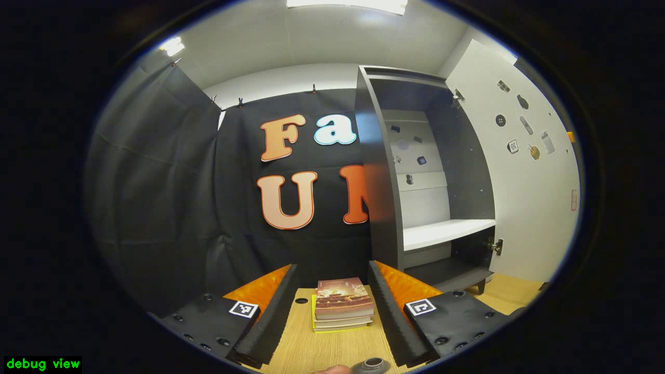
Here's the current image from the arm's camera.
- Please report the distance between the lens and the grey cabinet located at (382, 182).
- 43.0 cm
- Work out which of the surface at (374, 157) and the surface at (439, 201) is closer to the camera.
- the surface at (374, 157)
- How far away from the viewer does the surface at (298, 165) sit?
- 80.3 cm
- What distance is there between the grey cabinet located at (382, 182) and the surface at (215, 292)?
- 92.5 cm
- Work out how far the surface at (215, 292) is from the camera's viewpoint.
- 49.3 cm
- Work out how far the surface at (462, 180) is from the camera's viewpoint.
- 49.6 cm
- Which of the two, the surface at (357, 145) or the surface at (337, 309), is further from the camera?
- the surface at (357, 145)
